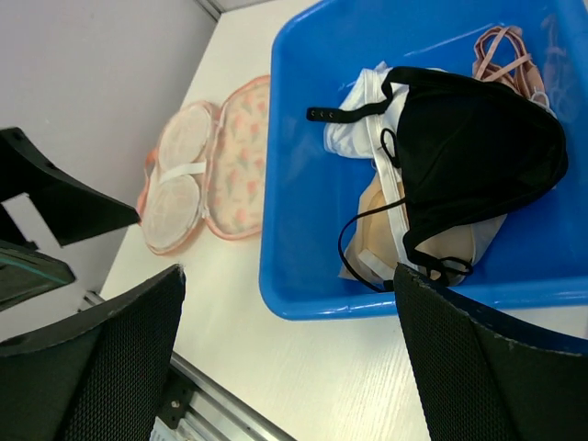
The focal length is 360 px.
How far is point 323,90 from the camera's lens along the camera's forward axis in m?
0.532

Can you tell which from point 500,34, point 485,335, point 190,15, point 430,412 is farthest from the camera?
point 190,15

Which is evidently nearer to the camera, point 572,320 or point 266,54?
point 572,320

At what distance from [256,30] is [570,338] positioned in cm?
80.8

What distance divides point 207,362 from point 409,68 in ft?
1.563

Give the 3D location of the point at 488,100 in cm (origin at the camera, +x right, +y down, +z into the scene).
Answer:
(17.8, -11.0, 32.3)

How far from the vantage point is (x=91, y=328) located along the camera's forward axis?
8.3 centimetres

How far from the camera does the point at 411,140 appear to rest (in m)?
0.353

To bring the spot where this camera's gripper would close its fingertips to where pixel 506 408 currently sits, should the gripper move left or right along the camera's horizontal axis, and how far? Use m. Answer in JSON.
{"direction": "right", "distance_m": 0.045}

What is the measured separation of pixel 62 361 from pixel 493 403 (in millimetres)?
89

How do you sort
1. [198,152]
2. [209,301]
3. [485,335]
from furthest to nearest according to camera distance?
[198,152] → [209,301] → [485,335]

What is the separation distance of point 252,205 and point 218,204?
0.260 feet

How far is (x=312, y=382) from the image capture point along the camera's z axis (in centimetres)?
43.3

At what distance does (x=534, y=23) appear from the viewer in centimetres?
35.8

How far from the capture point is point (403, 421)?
365 mm

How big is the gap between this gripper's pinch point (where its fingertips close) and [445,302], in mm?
66

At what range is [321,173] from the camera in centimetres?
47.8

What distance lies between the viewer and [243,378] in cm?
48.9

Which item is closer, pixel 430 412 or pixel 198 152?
pixel 430 412

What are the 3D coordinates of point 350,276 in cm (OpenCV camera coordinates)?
(7.1, 6.7, 44.1)

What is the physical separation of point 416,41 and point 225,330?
488mm

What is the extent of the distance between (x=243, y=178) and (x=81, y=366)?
556mm

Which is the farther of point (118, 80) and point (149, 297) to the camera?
point (118, 80)

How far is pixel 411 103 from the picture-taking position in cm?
38.3

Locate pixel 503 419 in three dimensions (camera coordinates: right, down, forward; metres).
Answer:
(0.043, 0.040, 0.072)

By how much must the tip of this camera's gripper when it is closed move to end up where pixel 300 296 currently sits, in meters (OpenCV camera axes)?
(0.011, 0.056, 0.219)

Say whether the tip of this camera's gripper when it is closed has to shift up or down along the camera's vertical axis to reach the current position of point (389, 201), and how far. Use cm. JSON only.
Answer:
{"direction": "up", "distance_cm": 4.2}
